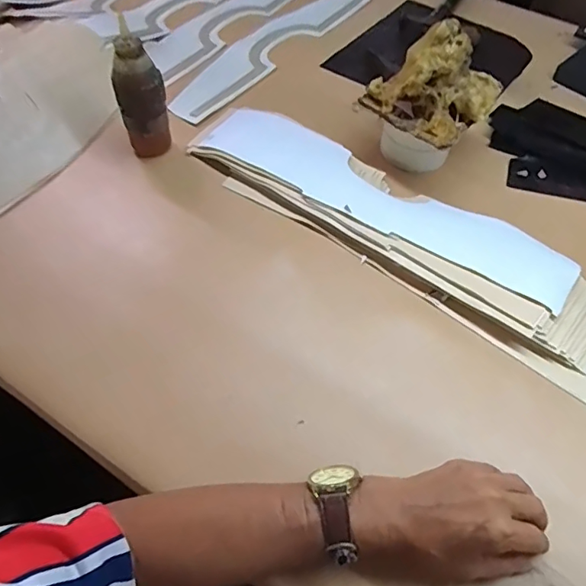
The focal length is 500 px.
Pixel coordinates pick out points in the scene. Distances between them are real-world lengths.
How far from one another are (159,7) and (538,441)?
81.3cm

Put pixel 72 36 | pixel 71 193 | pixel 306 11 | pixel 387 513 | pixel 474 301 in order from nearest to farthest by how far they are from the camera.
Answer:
pixel 387 513, pixel 474 301, pixel 71 193, pixel 72 36, pixel 306 11

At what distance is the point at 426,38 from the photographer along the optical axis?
1.675 ft

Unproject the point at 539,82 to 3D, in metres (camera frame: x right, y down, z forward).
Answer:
(0.355, -0.303, 0.704)

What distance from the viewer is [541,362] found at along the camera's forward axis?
1.486ft

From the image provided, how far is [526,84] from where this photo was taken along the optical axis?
0.70 meters

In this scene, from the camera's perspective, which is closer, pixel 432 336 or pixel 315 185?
pixel 432 336

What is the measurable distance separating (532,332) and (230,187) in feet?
1.16

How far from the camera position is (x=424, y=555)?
327 mm

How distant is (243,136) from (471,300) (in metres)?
0.33

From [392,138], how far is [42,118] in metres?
0.40

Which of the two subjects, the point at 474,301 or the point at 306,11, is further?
the point at 306,11

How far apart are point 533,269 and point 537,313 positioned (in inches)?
2.25

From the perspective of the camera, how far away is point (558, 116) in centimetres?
65.2

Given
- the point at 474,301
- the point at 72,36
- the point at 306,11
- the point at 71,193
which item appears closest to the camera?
the point at 474,301

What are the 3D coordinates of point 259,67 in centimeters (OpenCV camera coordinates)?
(-4.7, -32.0, 71.4)

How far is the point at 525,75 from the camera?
719mm

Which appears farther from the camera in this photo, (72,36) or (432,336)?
(72,36)

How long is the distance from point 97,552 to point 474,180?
54.1 cm

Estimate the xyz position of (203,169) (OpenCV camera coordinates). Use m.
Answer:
(-0.105, -0.146, 0.595)

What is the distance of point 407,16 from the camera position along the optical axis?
0.79m

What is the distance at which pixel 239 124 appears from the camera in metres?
0.61

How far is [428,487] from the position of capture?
1.130ft
